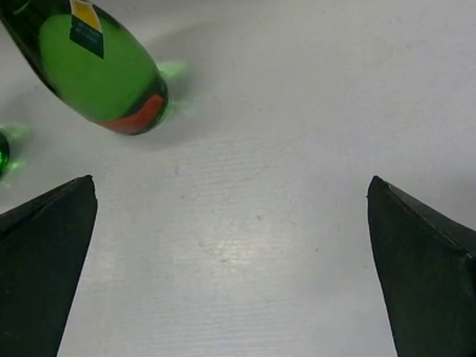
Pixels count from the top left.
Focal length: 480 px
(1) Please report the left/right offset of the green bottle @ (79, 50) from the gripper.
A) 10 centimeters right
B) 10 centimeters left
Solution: B
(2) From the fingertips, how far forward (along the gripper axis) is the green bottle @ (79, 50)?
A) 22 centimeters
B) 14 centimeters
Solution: B
